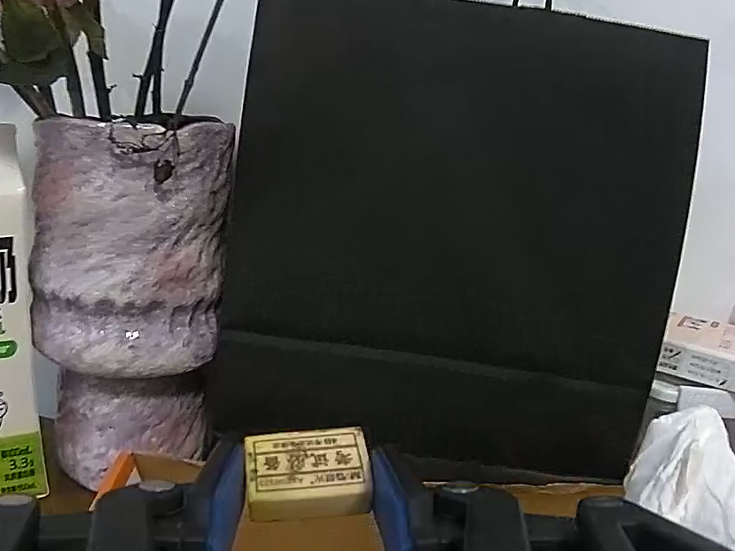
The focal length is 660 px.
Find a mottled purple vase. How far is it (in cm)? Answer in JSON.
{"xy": [129, 254], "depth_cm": 34.8}
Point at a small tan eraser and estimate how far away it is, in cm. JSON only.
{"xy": [296, 474], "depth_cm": 14.4}
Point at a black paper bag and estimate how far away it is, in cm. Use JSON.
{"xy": [458, 206], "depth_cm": 33.8}
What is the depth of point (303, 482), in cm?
14.2
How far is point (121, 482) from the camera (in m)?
0.307
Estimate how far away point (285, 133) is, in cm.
34.1
